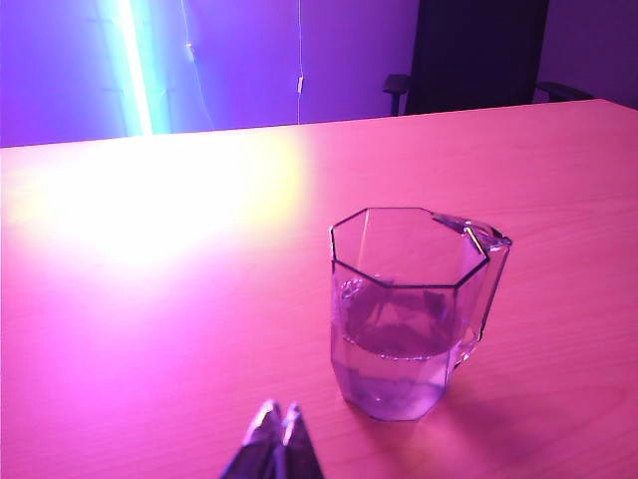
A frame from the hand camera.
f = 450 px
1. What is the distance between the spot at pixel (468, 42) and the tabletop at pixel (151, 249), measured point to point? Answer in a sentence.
The estimated distance from the tabletop at pixel (151, 249) to the spot at pixel (468, 42) is 158.6 cm.
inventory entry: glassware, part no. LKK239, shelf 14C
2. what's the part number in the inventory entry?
the part number is LKK239.
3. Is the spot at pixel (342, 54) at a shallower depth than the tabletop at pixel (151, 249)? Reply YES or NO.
NO
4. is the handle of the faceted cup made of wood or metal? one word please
neither
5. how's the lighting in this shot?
it's strongly tinted pink and purple, with a blown-out bright patch on the left.
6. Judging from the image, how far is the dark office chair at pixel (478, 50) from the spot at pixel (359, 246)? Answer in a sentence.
The spot at pixel (359, 246) lies at a distance from the dark office chair at pixel (478, 50) of about 163.9 cm.
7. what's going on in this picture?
a clear faceted mug partly filled with clear liquid sits on a table under pink and purple light, with a gripper tip at the bottom and a dark chair behind.
